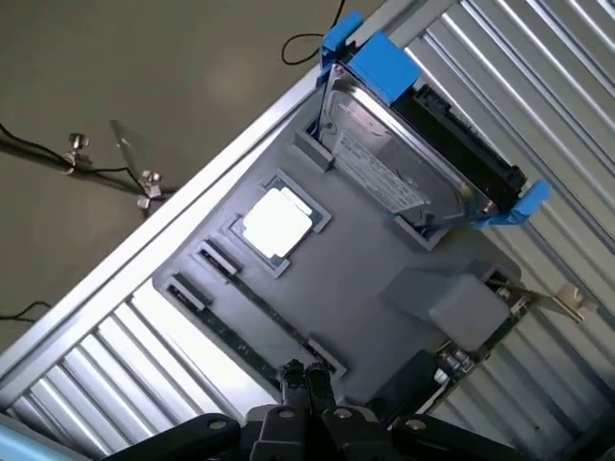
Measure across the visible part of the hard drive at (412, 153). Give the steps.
True size ≈ 9.8 cm
Edges: (328, 79), (484, 216)
Apparent size = √((484 − 328)² + (216 − 79)²) = 208 px
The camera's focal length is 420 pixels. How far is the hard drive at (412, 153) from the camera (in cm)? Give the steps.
Distance from the camera = focal length × true size ÷ apparent size = 420 × 9.8 ÷ 208 = 19.8 cm
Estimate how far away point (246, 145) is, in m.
0.339
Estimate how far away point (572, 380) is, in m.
0.332
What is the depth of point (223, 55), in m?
1.203
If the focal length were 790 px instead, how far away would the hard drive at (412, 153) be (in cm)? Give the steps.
Distance from the camera = focal length × true size ÷ apparent size = 790 × 9.8 ÷ 208 = 37.2 cm
